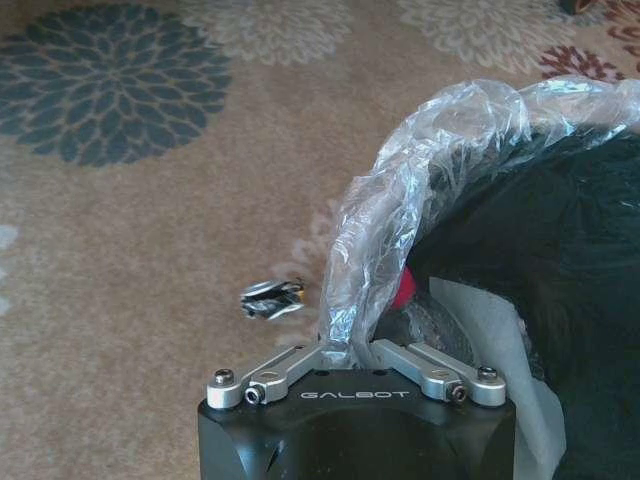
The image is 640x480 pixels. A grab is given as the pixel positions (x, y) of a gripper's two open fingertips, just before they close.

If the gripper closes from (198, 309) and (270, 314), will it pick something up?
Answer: No

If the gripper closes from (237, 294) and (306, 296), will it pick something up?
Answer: Yes

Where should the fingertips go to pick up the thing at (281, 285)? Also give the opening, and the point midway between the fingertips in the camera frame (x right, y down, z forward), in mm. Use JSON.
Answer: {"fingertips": [[237, 310], [306, 285]], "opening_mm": 90, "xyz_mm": [-61, 65, 487]}

